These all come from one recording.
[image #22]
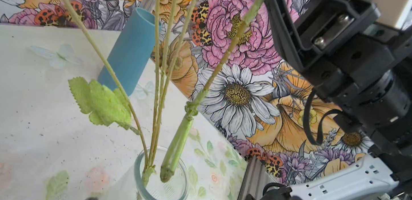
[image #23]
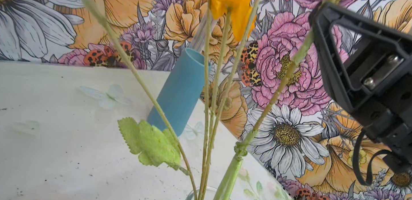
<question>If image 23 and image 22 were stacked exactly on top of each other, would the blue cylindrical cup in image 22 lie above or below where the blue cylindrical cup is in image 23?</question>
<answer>above</answer>
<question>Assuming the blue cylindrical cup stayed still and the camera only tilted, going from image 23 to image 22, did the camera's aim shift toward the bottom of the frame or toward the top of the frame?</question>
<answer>toward the bottom of the frame</answer>
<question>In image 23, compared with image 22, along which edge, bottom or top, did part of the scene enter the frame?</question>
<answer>top</answer>
